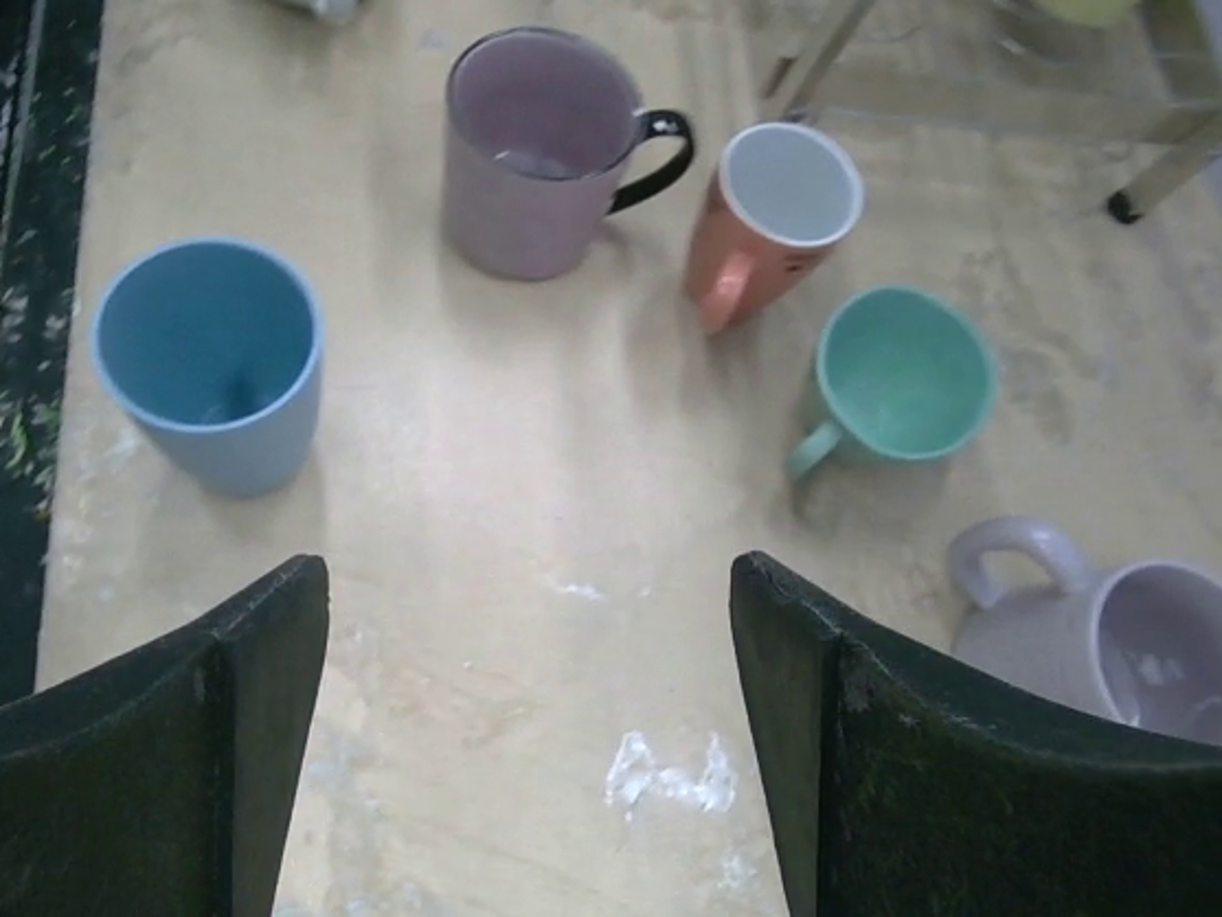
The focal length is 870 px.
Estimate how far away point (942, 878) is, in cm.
7.3
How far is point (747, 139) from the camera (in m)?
0.400
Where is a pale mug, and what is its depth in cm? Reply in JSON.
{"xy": [1122, 646], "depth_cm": 40.4}
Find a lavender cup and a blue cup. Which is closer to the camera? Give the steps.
Lavender cup: pixel (547, 117), depth ≈ 43.8 cm
Blue cup: pixel (209, 327), depth ≈ 35.1 cm
Compare the depths: 35.1 < 43.8
Closer to the camera: blue cup
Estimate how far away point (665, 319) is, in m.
0.461
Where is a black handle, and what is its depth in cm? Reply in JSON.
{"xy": [659, 123], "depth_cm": 40.5}
